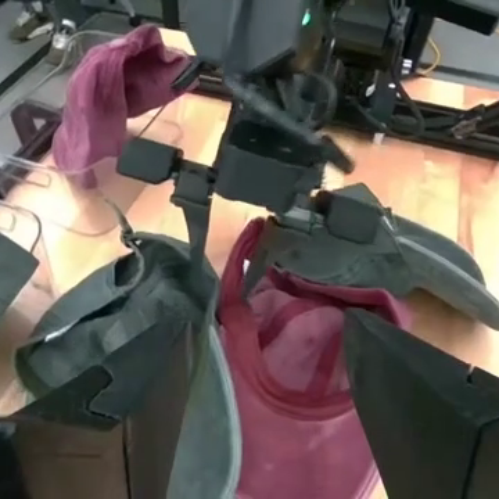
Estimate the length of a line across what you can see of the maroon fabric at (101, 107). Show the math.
Actual size ≈ 18.2 cm
Edges: (54, 158), (163, 42)
Apparent size = √((163 - 54)² + (158 - 42)²) = 159 px
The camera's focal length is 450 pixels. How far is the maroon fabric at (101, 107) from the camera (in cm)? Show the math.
Depth = focal length × actual size / apparent size = 450 × 18.2 / 159 = 51.5 cm
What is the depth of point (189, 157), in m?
0.603
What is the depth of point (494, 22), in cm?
80.8
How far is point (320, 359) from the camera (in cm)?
40.8
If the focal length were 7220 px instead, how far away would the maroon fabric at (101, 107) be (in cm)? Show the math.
Depth = focal length × actual size / apparent size = 7220 × 18.2 / 159 = 826.4 cm
